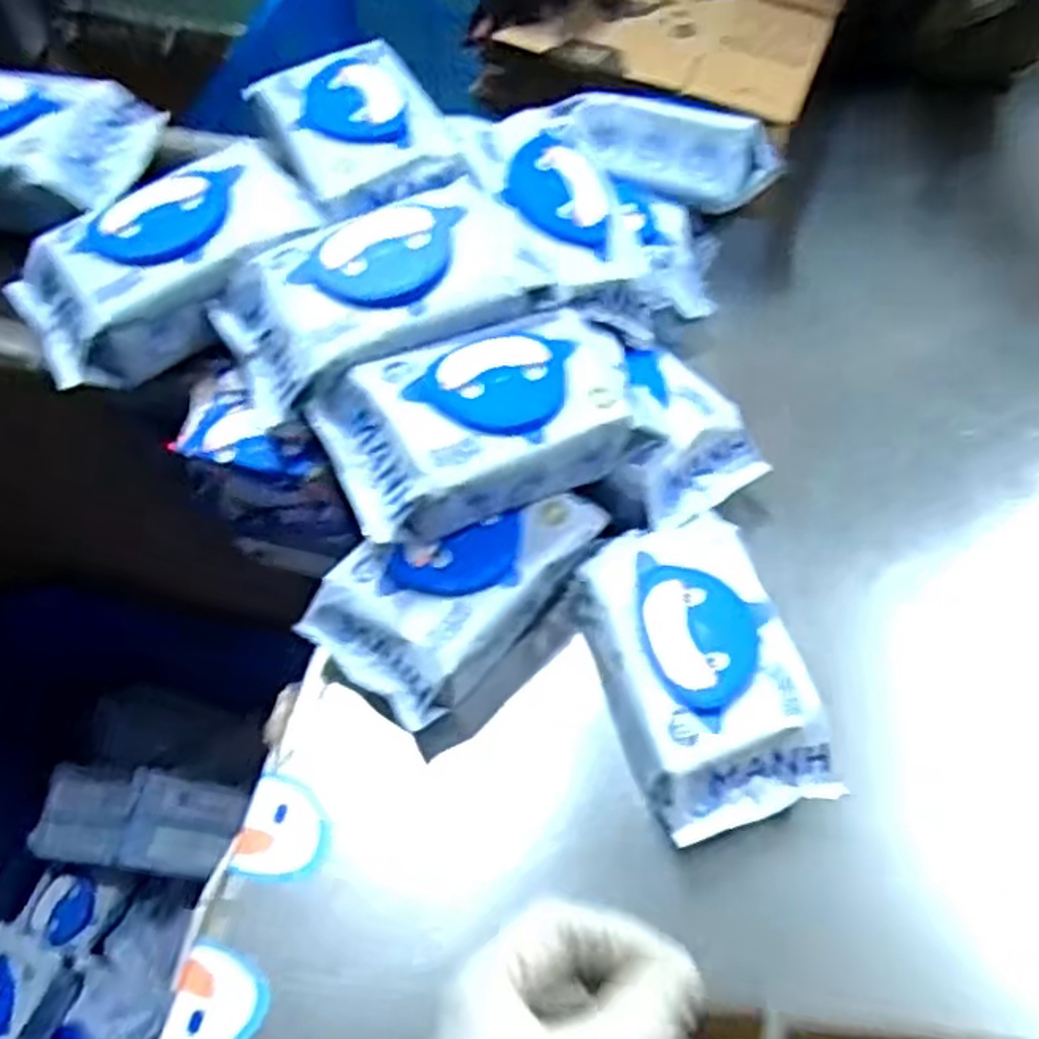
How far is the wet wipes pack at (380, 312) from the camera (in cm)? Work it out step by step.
Edges: (234, 354), (516, 226)
Actual size ≈ 20.8 cm
Size in the image = √((516 - 234)² + (354 - 226)²) = 310 px
Focal length ≈ 930 px
Depth = focal length · actual size / size in the image = 930 · 20.8 / 310 = 62.4 cm
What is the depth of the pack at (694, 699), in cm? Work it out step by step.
Edges: (651, 531), (755, 824)
Actual size ≈ 20.1 cm
Size in the image = √((755 - 651)² + (824 - 531)²) = 311 px
Depth = focal length · actual size / size in the image = 930 · 20.1 / 311 = 60.1 cm
